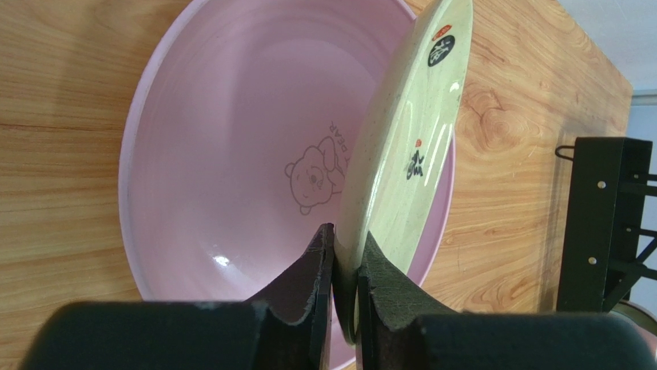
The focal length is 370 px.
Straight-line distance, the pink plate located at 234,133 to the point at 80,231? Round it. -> 3 in
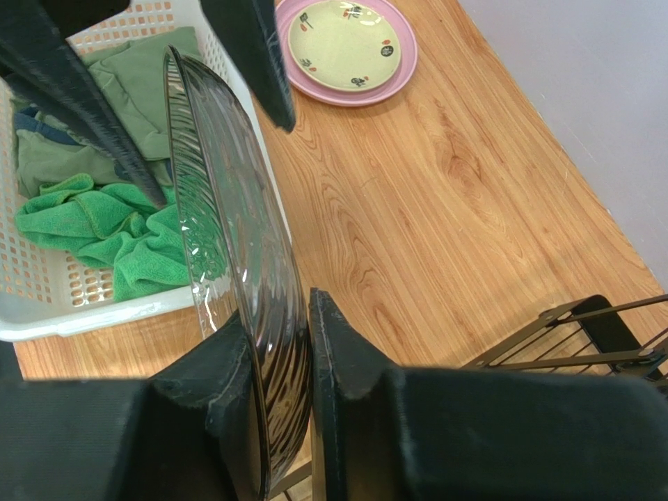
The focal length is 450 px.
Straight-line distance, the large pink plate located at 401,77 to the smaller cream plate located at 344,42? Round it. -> 4 in
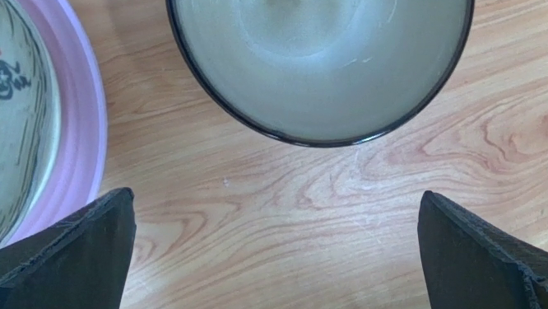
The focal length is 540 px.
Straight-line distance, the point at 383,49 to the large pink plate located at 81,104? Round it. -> 6 in
